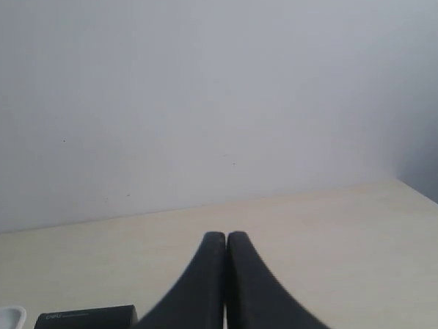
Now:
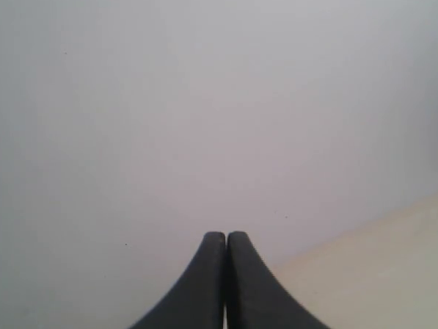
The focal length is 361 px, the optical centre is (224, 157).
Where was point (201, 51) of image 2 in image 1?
out of view
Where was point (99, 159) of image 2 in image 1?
[56, 40]
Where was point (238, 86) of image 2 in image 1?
[230, 13]
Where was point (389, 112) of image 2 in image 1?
[361, 93]
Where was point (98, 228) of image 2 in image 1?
[36, 114]
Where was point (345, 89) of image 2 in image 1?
[332, 55]
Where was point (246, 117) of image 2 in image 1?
[227, 50]
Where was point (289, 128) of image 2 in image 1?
[265, 76]
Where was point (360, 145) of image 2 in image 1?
[324, 116]
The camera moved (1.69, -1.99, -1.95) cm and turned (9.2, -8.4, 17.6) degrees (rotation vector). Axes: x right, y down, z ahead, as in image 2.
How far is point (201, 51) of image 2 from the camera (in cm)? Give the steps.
In image 1: out of view, so can't triangulate
Estimated depth ≈ 63.2 cm
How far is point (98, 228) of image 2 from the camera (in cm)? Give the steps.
In image 1: (36, 114)
Lens distortion: small
Corrected for the turn = (36, 114) rotated by (-9.2, 8.4, -17.6) degrees = (102, 220)
Shift in y = 220 - 228 = -8 px, too small to triangulate
Estimated depth ≈ 74.0 cm
